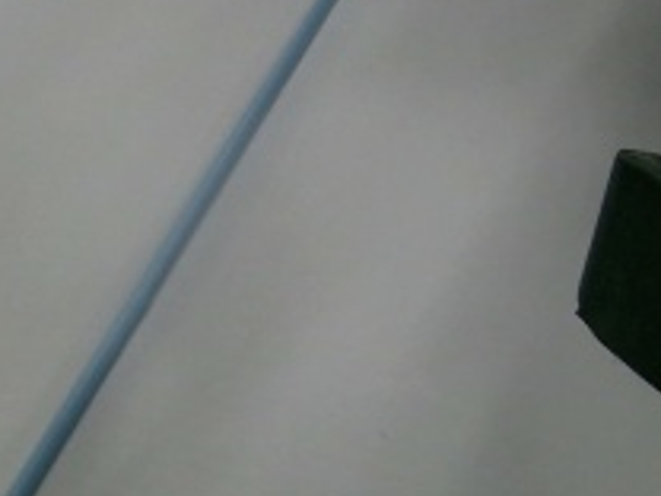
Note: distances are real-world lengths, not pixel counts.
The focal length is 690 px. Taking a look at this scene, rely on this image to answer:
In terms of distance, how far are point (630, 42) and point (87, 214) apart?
19.1cm

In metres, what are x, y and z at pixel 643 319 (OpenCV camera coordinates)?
(0.037, 0.009, 0.091)

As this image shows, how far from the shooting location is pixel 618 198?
3.62 inches

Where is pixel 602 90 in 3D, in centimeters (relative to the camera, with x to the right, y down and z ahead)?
(8.5, -5.1, 24.0)

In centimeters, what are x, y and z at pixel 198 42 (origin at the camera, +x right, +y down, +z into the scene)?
(-4.2, -6.4, 21.0)

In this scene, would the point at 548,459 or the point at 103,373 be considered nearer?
the point at 103,373

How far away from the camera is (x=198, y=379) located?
6.57 inches

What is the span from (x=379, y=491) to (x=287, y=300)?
0.051m

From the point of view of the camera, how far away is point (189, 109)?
0.200 meters

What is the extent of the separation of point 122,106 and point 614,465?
161 millimetres

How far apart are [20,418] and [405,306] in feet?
0.332

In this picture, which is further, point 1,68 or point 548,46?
point 548,46

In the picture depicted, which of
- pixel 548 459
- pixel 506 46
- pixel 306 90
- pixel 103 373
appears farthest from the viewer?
pixel 506 46

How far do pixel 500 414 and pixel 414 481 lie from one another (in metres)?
0.029

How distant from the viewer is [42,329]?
0.531ft

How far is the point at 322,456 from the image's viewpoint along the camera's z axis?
6.57 inches

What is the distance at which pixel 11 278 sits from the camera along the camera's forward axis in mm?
165

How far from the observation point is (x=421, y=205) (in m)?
0.204

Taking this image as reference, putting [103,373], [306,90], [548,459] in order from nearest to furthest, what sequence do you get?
[103,373] < [548,459] < [306,90]

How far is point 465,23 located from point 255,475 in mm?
162

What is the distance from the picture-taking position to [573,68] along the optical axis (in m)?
0.241

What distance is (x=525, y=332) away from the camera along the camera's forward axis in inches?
7.68

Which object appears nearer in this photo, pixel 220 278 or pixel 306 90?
pixel 220 278
